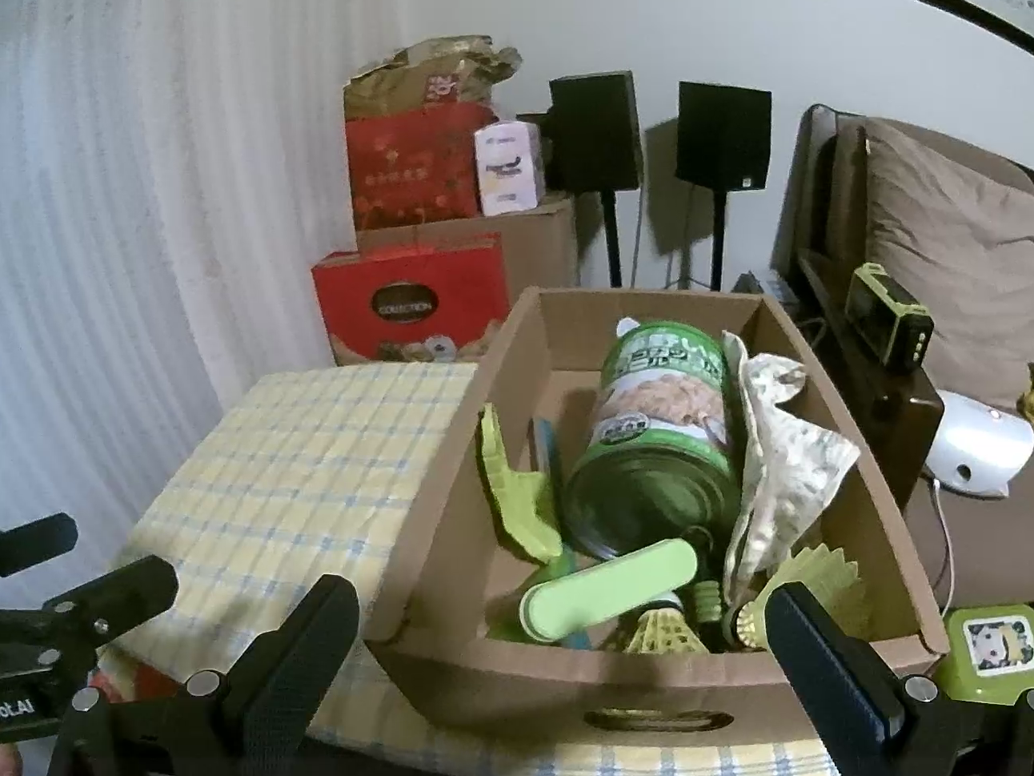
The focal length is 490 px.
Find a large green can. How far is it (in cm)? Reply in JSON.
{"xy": [655, 443], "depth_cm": 24.1}
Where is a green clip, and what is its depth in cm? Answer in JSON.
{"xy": [515, 499], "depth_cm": 30.3}
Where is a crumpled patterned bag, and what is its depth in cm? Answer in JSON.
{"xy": [783, 451], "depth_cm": 23.6}
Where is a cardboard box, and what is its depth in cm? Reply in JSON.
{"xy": [447, 467], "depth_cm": 25.1}
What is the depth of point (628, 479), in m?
0.26
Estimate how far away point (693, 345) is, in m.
0.32
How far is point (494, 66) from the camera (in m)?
0.70
